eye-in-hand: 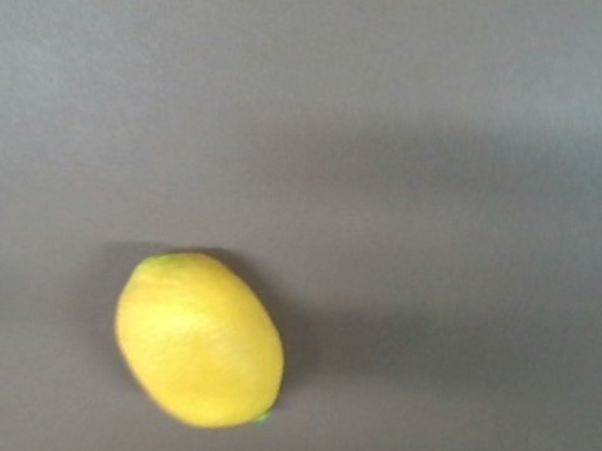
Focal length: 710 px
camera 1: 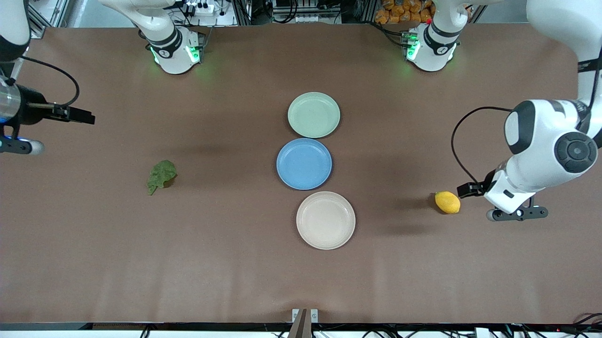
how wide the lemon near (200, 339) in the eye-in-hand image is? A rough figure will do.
~3 inches.
